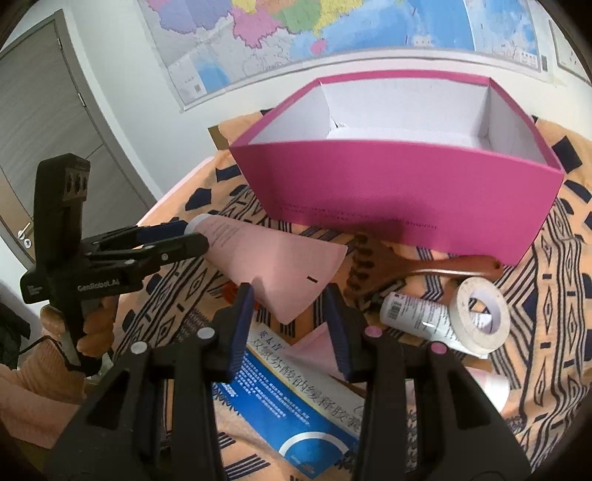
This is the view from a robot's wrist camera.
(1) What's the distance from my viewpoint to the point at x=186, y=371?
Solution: 5.7 centimeters from the camera.
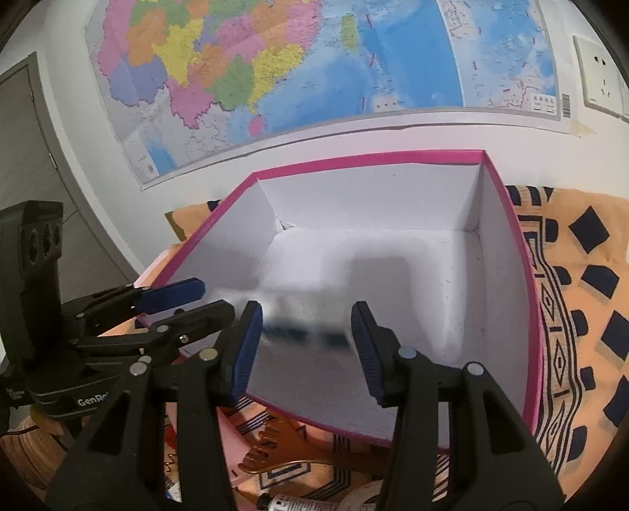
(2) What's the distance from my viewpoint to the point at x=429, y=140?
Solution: 23.3 centimeters from the camera.
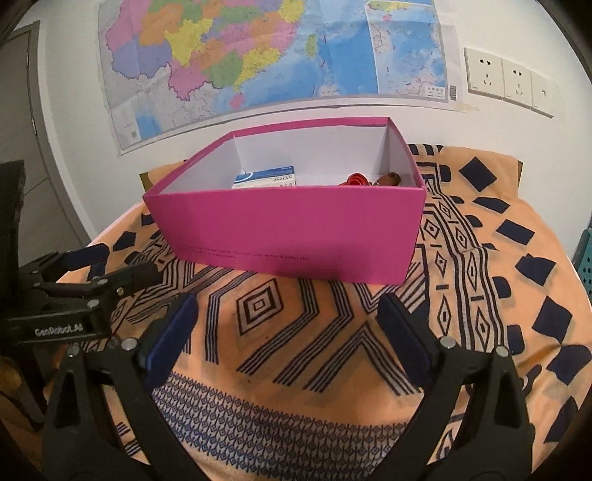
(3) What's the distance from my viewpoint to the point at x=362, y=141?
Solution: 34.4 centimeters from the camera.
